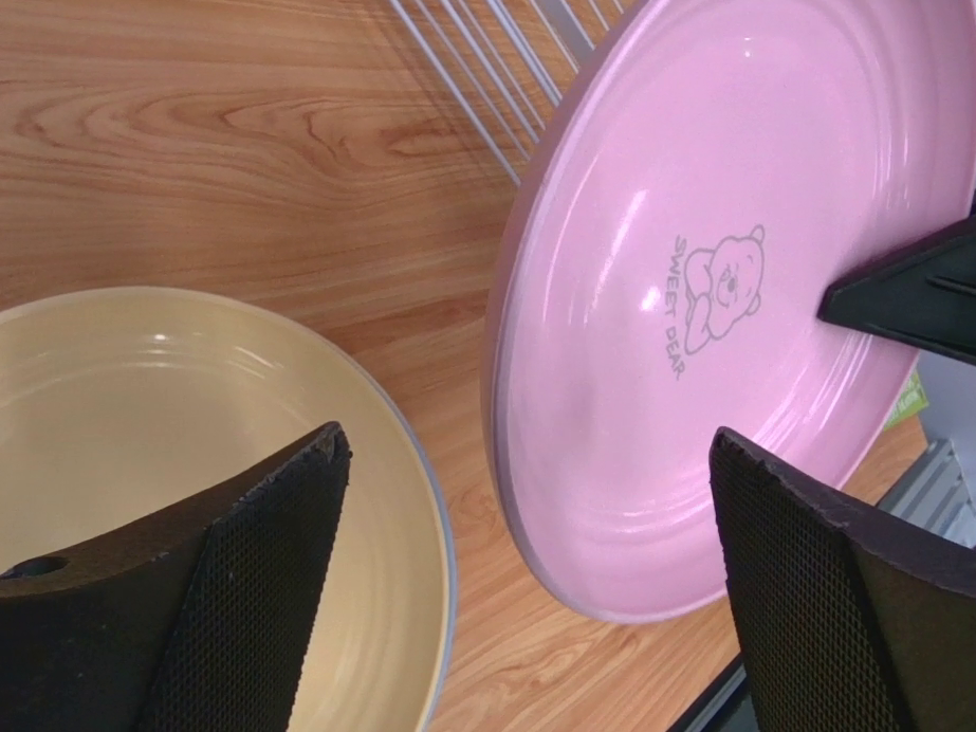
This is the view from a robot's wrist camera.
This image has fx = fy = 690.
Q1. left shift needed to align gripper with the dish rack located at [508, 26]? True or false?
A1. True.

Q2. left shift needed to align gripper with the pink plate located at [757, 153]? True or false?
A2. False.

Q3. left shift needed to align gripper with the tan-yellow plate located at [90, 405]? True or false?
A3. True.

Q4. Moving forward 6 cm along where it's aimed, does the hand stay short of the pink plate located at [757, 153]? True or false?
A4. True.

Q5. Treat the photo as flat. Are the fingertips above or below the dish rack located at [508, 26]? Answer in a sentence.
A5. The fingertips appear below the dish rack located at [508, 26] in the photo.

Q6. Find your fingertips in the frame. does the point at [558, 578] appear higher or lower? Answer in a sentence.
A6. The point at [558, 578] is lower in the frame.

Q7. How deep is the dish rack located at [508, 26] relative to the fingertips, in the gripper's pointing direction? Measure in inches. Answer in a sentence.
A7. To be level with the dish rack located at [508, 26], the gripper must still advance 14.3 in.

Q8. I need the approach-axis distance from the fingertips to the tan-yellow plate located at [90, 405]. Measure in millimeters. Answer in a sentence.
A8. Looking down the gripper's axis, the fingertips are behind the tan-yellow plate located at [90, 405] by 61 mm.

